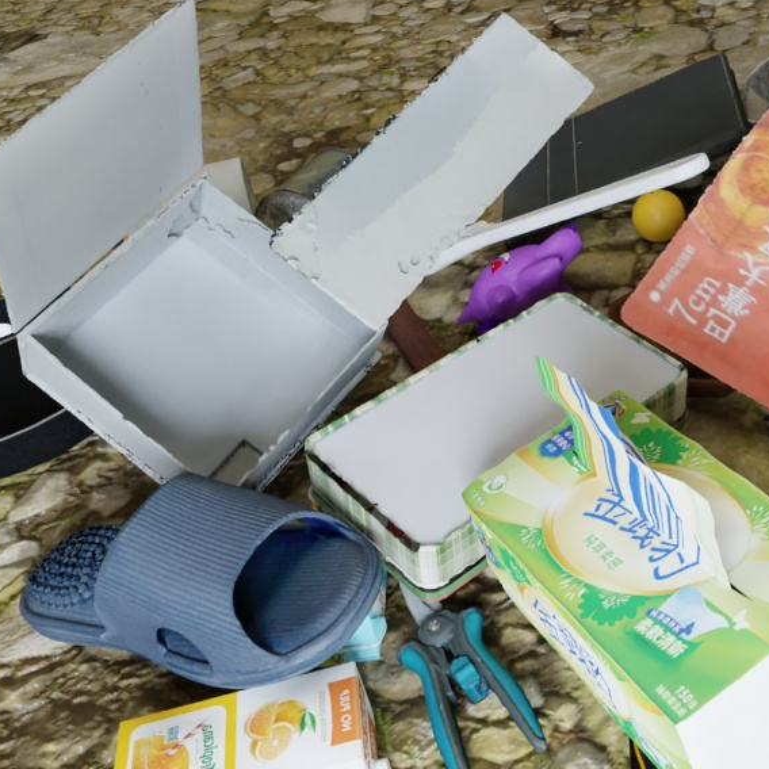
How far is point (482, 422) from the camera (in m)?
0.678
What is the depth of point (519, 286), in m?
0.853
